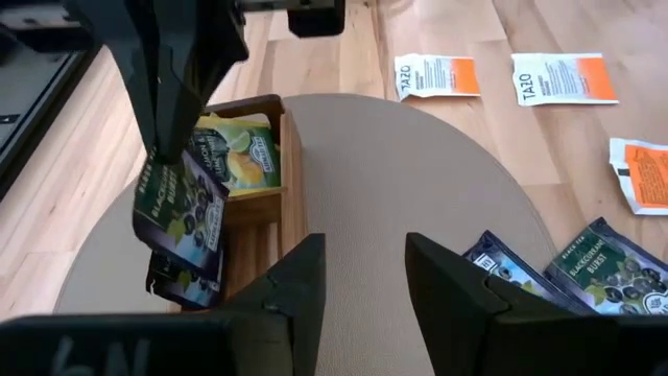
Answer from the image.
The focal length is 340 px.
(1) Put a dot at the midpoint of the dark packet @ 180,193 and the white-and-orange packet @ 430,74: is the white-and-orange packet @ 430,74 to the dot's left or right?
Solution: right
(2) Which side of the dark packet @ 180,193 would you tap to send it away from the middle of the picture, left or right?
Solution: right
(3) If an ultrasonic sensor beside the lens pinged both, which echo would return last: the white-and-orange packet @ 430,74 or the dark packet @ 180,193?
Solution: the white-and-orange packet
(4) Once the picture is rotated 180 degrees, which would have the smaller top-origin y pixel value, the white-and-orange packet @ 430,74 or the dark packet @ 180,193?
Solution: the dark packet
